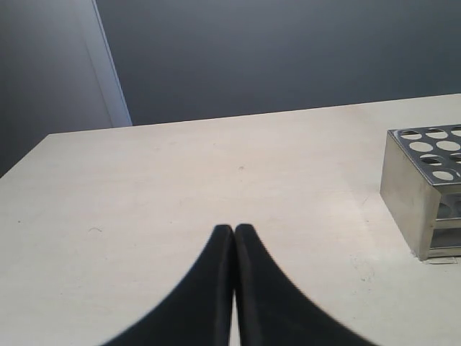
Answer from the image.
Straight-line range from the fingertips to the rack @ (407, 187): 30.0 centimeters.
